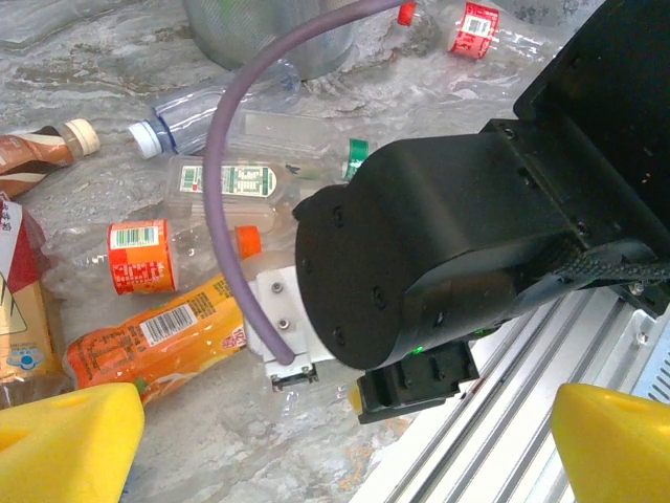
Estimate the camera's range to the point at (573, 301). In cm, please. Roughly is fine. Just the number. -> 41
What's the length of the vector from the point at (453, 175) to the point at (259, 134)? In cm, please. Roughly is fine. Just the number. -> 31
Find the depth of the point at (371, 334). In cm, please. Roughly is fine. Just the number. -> 12
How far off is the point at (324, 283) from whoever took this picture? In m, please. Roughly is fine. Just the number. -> 0.13
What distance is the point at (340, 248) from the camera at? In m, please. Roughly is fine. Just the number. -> 0.12
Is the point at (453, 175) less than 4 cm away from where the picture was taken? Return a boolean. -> False
